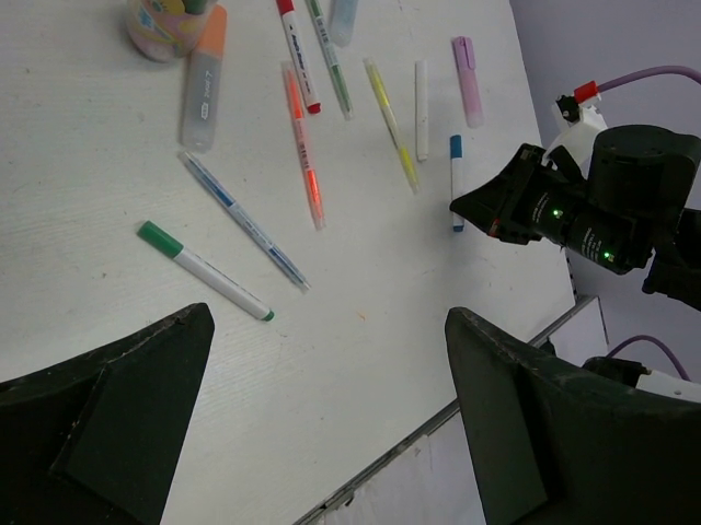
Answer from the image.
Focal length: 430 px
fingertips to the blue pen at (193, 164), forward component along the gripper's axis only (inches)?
7.4

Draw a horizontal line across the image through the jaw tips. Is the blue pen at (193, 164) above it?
yes

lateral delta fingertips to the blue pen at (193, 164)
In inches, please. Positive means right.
-4.4

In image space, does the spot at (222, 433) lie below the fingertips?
yes

